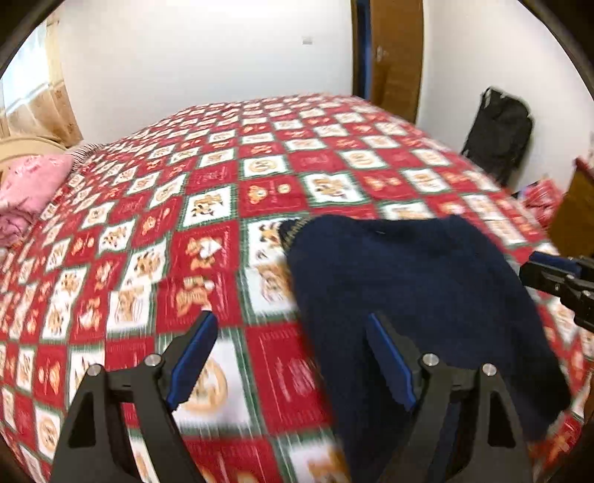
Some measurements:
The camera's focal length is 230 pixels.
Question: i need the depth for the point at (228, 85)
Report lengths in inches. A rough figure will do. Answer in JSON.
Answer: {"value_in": 57}

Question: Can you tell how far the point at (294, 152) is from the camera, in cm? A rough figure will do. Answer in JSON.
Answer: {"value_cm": 44}

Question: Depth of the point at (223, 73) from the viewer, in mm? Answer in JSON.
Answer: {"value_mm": 1352}

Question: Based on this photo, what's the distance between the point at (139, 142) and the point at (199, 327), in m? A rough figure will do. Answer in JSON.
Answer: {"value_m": 0.98}

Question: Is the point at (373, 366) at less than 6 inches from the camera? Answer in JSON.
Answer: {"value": true}

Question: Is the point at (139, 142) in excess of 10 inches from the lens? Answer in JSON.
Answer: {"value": true}

